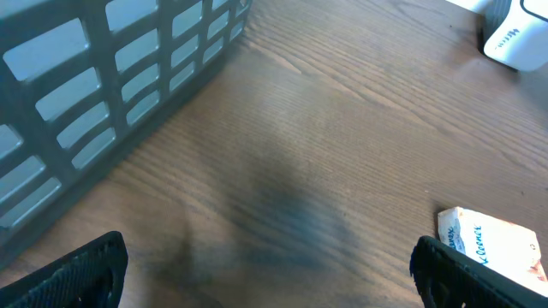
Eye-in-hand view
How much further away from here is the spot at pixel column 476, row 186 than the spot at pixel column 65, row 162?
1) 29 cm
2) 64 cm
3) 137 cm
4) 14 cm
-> 4)
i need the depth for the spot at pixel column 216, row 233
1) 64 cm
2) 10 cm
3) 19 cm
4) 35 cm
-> 3)
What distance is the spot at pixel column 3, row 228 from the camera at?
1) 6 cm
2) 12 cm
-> 2)
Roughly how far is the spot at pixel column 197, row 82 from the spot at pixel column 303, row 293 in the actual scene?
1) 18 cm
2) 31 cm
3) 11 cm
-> 1)
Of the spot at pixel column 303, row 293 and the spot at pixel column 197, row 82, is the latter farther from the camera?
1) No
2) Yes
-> 2)
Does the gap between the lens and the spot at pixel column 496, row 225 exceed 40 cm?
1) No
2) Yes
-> 1)
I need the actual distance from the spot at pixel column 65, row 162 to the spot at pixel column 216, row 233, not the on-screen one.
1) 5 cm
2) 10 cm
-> 2)
